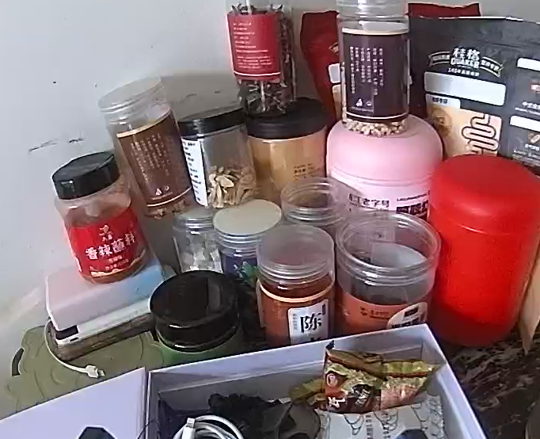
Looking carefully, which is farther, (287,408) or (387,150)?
(387,150)

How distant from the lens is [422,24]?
0.456 meters

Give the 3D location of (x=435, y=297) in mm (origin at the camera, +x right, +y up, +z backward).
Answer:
(147, -66, -412)

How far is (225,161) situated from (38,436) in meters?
0.279

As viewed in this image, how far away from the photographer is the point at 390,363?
34.0 centimetres

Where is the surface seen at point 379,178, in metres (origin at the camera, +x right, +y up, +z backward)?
(0.093, 0.036, -0.410)

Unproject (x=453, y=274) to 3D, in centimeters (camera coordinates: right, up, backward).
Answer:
(15.4, -4.2, -38.7)

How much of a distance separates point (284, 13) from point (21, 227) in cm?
32.0

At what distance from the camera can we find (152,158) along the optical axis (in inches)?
16.25

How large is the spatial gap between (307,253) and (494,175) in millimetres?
171

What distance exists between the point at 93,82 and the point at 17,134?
83mm

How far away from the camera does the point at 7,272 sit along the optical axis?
17.59 inches

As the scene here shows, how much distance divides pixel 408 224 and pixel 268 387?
0.180 meters

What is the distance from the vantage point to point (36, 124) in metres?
0.406

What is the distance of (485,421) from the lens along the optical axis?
1.134ft

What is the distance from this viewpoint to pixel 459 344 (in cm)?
42.1

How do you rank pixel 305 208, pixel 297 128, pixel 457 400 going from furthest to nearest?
pixel 297 128 > pixel 305 208 > pixel 457 400

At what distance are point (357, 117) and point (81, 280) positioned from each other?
295mm

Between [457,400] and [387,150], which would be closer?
[457,400]

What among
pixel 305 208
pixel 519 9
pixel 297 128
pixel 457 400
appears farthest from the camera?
pixel 519 9

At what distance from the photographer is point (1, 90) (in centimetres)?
37.8

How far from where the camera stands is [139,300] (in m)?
0.454

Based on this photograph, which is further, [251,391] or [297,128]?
[297,128]
